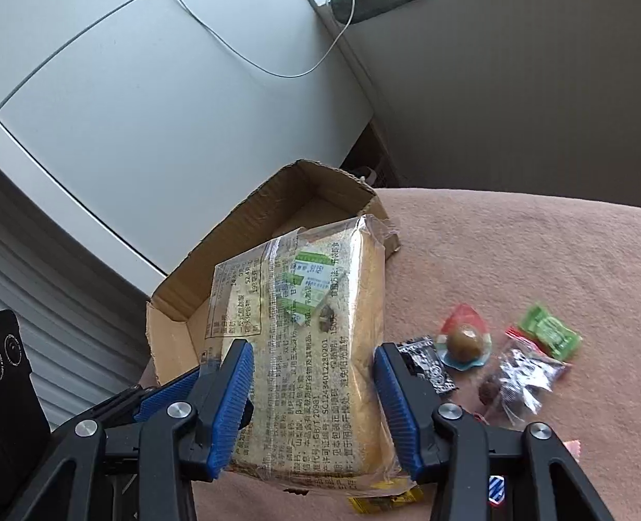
Query: The pink tablecloth seen at [541, 262] from the wrapped bread pkg seen at [307, 349], distance? (Unit: centimeters)
Result: 20.8 cm
Query: The point at [566, 233] from the point at [496, 203], distance? (Unit: centimeters)
Result: 7.6 cm
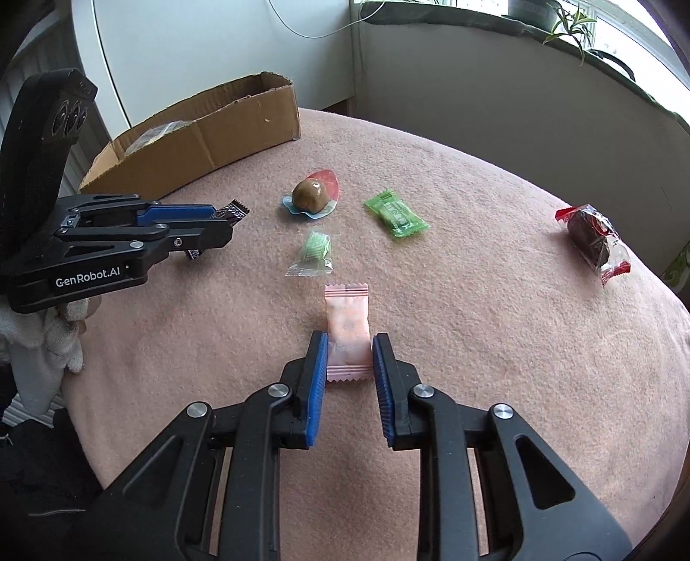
Query: The black sweet seen at [235, 212] from the pale pink packet seen at [347, 319], distance? (Unit: centimeters)
Result: 10.6 cm
Query: The point at [231, 94] from the point at [151, 113], distance? (Unit: centimeters)
Result: 16.7 cm
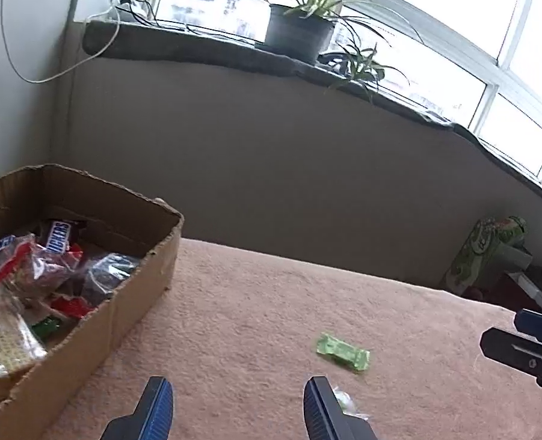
Query: The green candy packet seen at [343, 353] from the point at [346, 434], distance? (Unit: centimeters)
Result: 23.0 cm
Query: The cardboard box seen at [101, 336] from the point at [92, 42], distance? (Unit: centimeters)
Result: 64.6 cm
